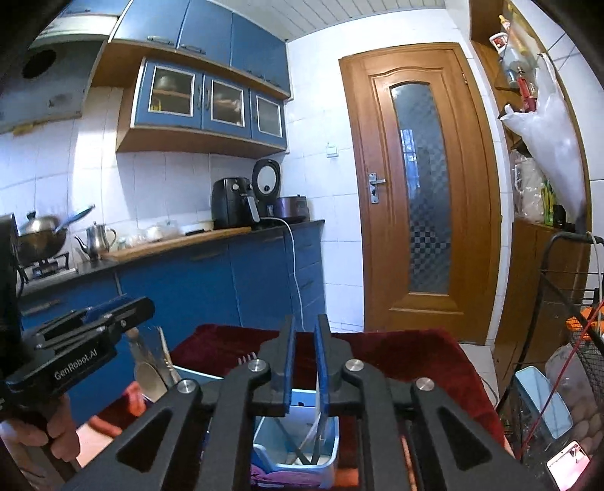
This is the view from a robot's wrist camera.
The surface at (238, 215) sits 116 centimetres from the camera.
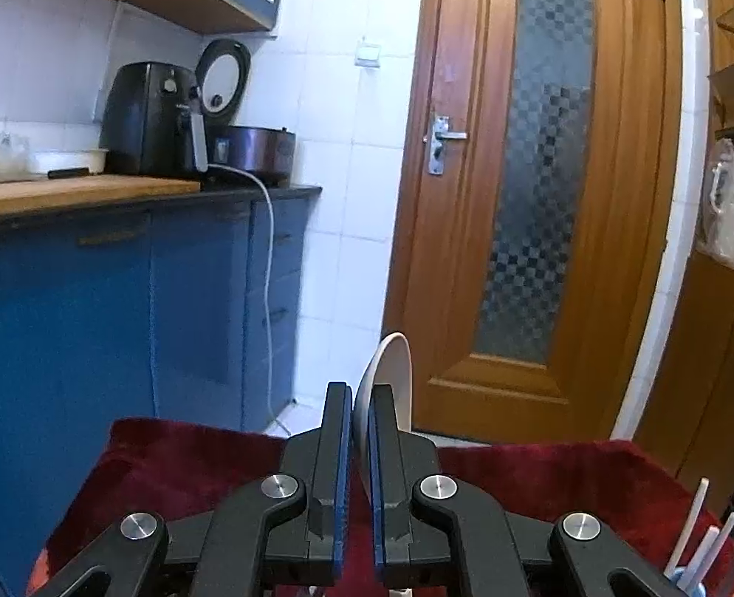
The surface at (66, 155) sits 73 centimetres from the camera.
